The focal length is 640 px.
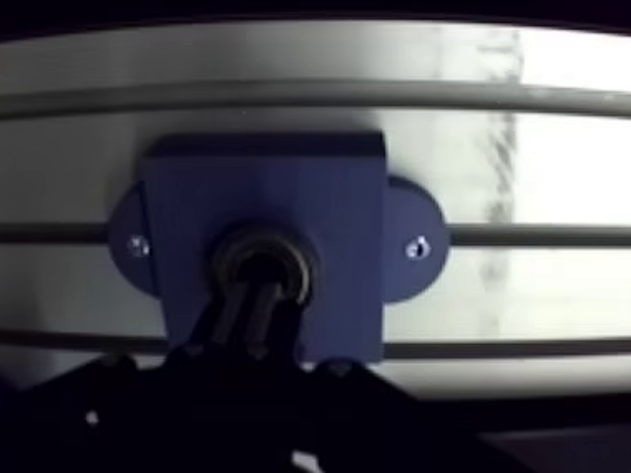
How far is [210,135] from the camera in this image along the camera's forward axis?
20.4 cm

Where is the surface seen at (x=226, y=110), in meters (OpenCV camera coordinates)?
(-0.029, -0.041, 0.205)

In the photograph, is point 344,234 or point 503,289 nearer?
point 344,234

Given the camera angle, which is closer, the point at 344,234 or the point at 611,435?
the point at 344,234

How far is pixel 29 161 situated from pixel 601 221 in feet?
0.689

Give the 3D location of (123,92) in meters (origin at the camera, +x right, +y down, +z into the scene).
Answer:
(-0.067, -0.050, 0.210)

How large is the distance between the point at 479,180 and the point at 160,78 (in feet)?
0.367

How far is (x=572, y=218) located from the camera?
0.698 ft

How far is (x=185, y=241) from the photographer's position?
0.199 metres

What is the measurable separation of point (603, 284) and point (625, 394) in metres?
0.061

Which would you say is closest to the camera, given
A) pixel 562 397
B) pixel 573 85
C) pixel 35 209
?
pixel 573 85

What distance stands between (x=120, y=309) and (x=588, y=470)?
0.219 metres

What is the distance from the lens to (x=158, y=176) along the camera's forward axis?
190 mm

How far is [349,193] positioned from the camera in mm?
188

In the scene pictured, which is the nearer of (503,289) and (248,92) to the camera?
(248,92)

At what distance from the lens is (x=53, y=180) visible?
0.220 meters

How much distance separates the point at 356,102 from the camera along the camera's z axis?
0.670 ft

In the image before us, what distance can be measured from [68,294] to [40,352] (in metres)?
0.037

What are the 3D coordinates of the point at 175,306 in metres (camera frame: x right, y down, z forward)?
(-0.047, 0.023, 0.209)

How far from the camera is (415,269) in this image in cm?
21.5

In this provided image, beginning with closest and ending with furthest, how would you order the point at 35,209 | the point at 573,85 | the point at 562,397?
the point at 573,85 → the point at 35,209 → the point at 562,397

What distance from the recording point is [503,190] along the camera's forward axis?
8.29 inches

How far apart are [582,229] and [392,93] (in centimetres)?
8.7
